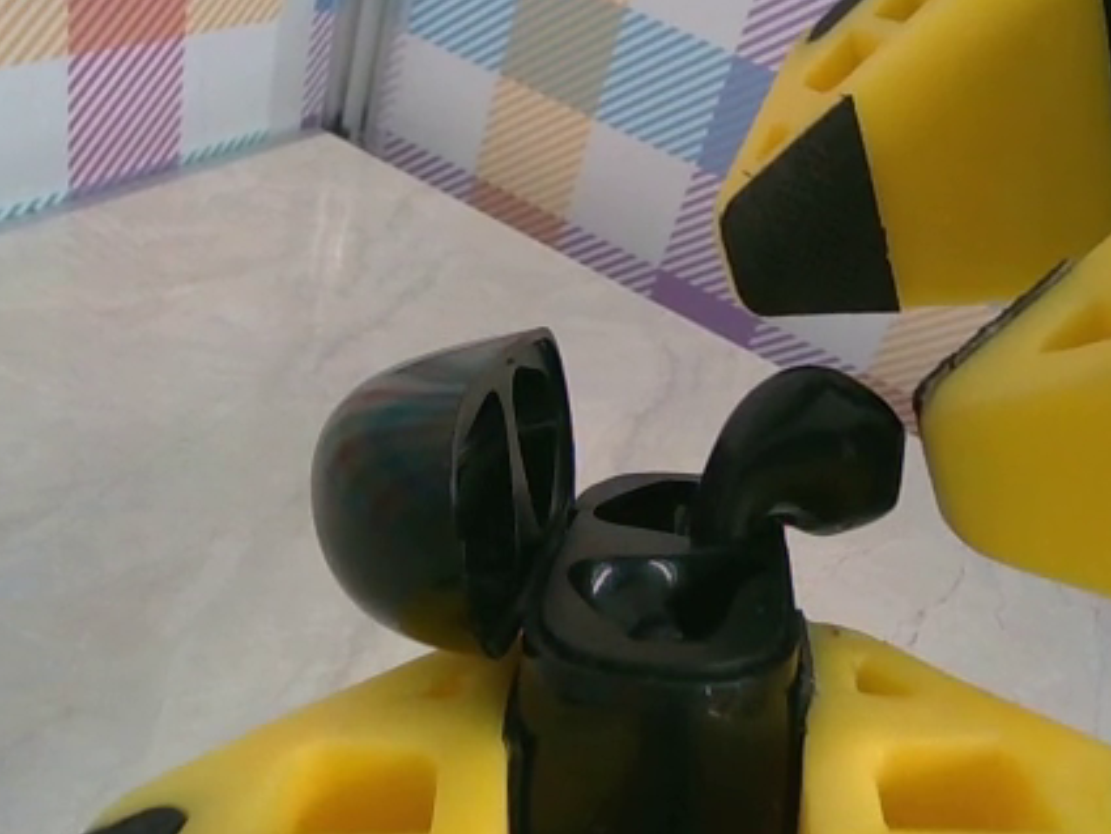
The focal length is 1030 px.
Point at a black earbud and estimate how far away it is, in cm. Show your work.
Location: (809, 450)
Edges: (786, 373), (798, 529)
Span in pixels = √((798 − 786)² + (529 − 373)²) = 156 px
True span ≈ 1.3 cm
Distance from the camera = focal length × true span ÷ span in pixels = 1030 × 1.3 ÷ 156 = 8.6 cm
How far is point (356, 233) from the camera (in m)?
0.682
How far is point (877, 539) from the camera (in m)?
0.570
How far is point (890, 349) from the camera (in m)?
0.744
